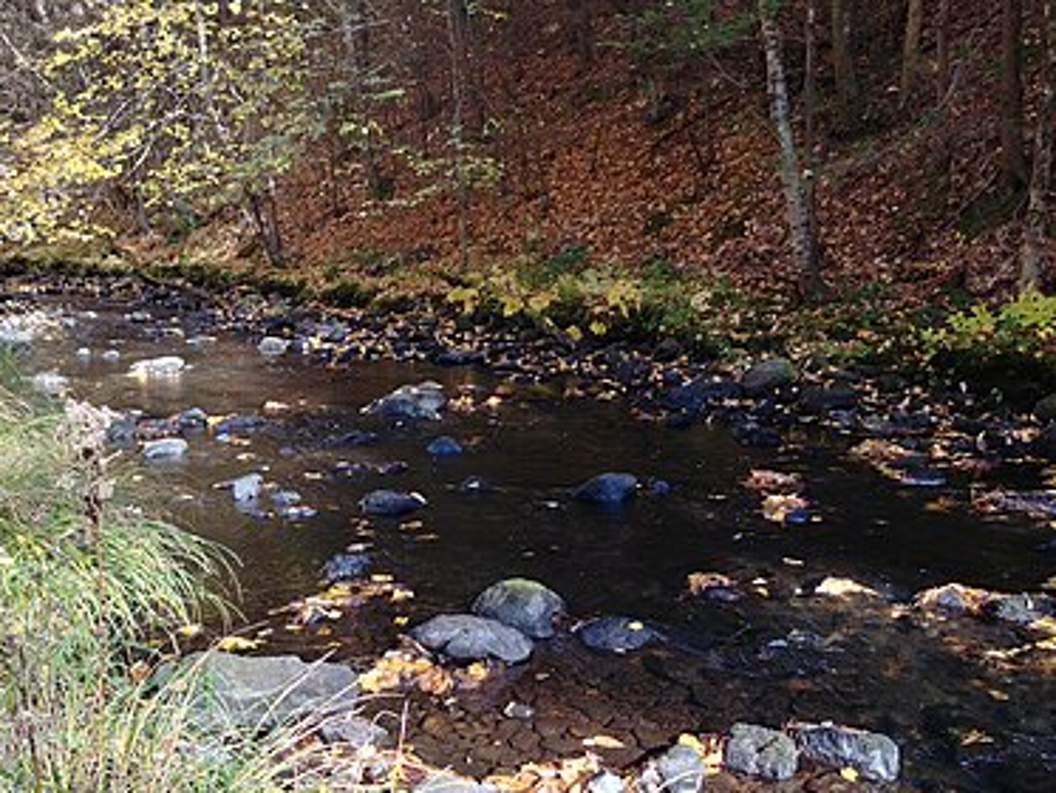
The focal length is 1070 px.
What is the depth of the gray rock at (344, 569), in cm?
606.6
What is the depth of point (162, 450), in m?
8.758
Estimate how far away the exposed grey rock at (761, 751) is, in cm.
399.2
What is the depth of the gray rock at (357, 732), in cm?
407.4
